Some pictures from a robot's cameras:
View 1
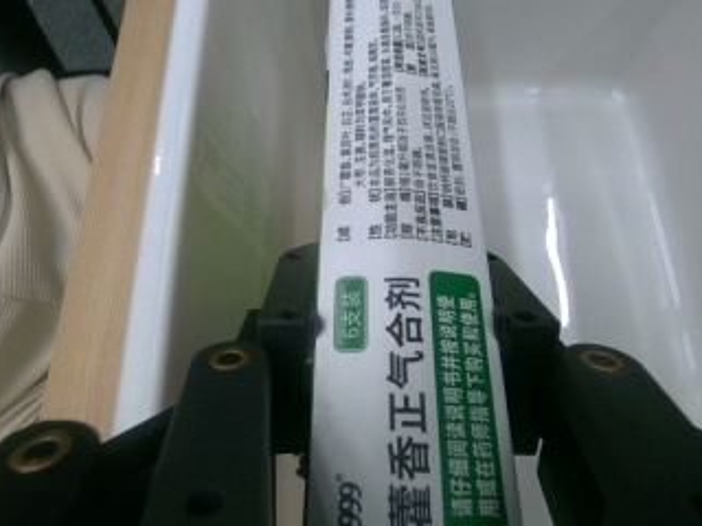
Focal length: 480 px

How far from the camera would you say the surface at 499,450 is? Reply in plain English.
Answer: The range from the camera to the surface at 499,450 is 2.7 inches.
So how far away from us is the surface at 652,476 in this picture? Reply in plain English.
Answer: Relative to the camera, the surface at 652,476 sits at a depth of 2.1 inches.
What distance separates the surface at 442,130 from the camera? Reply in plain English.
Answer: Along the camera's viewing axis, the surface at 442,130 is 3.7 inches out.
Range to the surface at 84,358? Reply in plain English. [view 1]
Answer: The range from the camera to the surface at 84,358 is 8.3 inches.
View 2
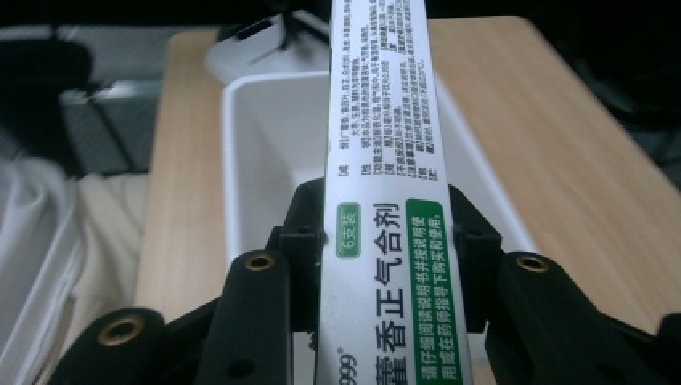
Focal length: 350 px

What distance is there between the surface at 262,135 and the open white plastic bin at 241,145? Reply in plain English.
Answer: Between the surface at 262,135 and the open white plastic bin at 241,145, the distance is 1.9 inches.
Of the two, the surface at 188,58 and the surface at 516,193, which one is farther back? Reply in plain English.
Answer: For the surface at 188,58 versus the surface at 516,193, the deeper object is the surface at 188,58.
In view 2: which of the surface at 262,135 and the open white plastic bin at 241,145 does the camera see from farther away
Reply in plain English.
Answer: Measured from the camera, the farther of the surface at 262,135 and the open white plastic bin at 241,145 is the surface at 262,135.
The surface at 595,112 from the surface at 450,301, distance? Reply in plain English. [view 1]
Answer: The vector from the surface at 595,112 to the surface at 450,301 has a length of 8.3 inches.
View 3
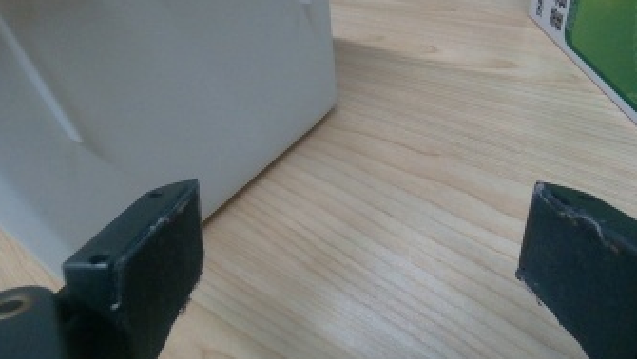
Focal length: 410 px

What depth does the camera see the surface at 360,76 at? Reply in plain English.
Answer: The depth at the surface at 360,76 is 10.2 inches.
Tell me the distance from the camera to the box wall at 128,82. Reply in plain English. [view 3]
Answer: The depth at the box wall at 128,82 is 5.1 inches.
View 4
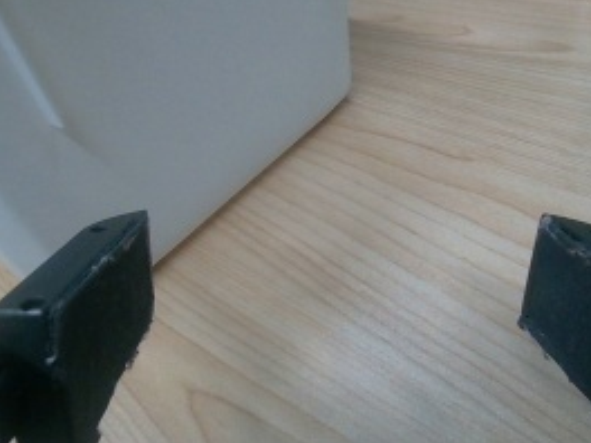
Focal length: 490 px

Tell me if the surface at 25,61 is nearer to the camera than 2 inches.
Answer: nope
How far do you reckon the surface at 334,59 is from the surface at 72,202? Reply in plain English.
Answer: As the crow flies, the surface at 334,59 to the surface at 72,202 is 4.7 inches.
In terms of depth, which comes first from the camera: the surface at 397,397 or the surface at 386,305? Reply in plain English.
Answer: Of the surface at 397,397 and the surface at 386,305, nearest the camera position is the surface at 397,397.
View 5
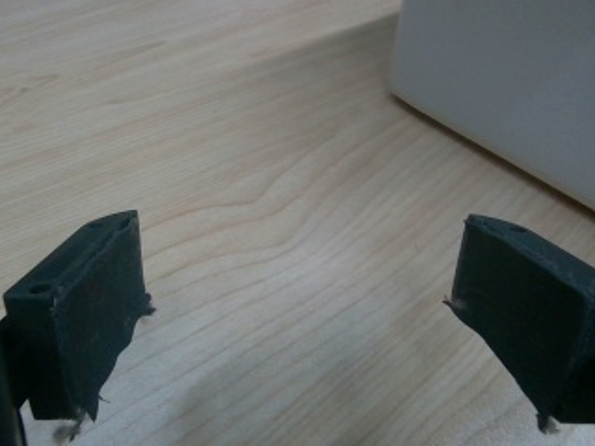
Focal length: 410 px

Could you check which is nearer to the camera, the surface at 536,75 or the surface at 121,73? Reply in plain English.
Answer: Between the surface at 121,73 and the surface at 536,75, the nearer to the camera turns out to be the surface at 536,75.
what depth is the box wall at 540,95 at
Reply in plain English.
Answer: The estimated depth of the box wall at 540,95 from the camera is 6.3 inches.
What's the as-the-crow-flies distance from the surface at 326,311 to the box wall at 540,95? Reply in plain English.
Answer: Taking depth into account, the surface at 326,311 and the box wall at 540,95 are 4.6 inches apart.
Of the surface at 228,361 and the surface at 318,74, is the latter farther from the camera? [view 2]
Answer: yep
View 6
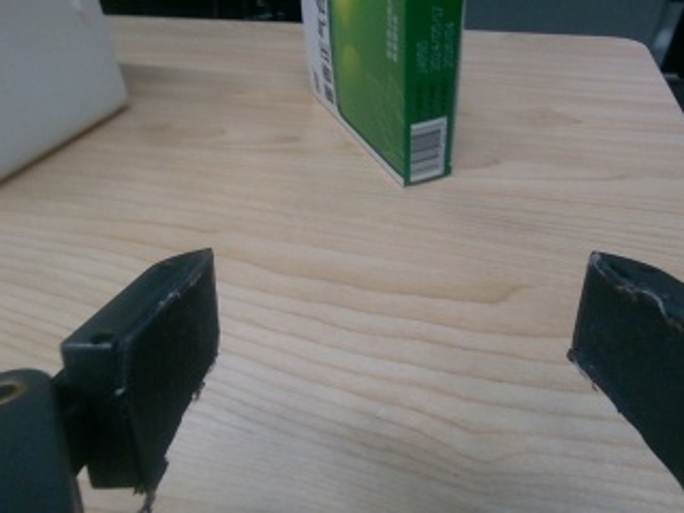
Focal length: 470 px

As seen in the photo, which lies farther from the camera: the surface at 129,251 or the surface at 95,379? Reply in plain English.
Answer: Comparing the surface at 129,251 with the surface at 95,379, the object at greater depth is the surface at 129,251.
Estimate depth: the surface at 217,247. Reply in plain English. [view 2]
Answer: Seen from the camera, the surface at 217,247 lies at a depth of 13.3 inches.
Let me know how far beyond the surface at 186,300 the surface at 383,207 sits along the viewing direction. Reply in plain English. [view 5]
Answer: Seen from the camera, the surface at 383,207 lies further off than the surface at 186,300 by about 1.3 inches.
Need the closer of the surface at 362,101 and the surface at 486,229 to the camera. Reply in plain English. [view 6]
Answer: Looking at the surface at 362,101 and the surface at 486,229, the camera sits closer to the surface at 486,229.
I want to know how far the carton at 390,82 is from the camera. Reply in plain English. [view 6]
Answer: The camera sees the carton at 390,82 at a depth of 8.4 inches.
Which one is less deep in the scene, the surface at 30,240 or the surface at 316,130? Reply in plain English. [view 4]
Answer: Of the surface at 30,240 and the surface at 316,130, the shallower in depth is the surface at 30,240.
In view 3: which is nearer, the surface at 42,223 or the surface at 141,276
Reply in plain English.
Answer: Of the surface at 42,223 and the surface at 141,276, nearest the camera position is the surface at 141,276.
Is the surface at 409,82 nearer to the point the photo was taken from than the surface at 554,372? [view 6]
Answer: nope
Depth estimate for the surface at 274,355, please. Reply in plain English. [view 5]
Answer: Relative to the camera, the surface at 274,355 sits at a depth of 4.9 inches.
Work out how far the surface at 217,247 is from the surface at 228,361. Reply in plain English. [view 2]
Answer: As the crow flies, the surface at 217,247 to the surface at 228,361 is 12.1 inches.
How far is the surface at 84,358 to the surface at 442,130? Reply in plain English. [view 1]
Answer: Between the surface at 84,358 and the surface at 442,130, the distance is 7.6 inches.
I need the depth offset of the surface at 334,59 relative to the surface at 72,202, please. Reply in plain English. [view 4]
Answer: Subtracting the depth of the surface at 72,202 from that of the surface at 334,59 gives 2.6 inches.
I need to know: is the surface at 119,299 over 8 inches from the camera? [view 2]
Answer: yep
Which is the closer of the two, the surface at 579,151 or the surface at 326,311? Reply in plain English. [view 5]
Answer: Between the surface at 326,311 and the surface at 579,151, the nearer to the camera turns out to be the surface at 326,311.
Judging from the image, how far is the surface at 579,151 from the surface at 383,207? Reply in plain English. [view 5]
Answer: The real-world distance between the surface at 579,151 and the surface at 383,207 is approximately 2.9 inches.
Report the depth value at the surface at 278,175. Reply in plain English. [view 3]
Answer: The z-distance from the camera to the surface at 278,175 is 7.9 inches.
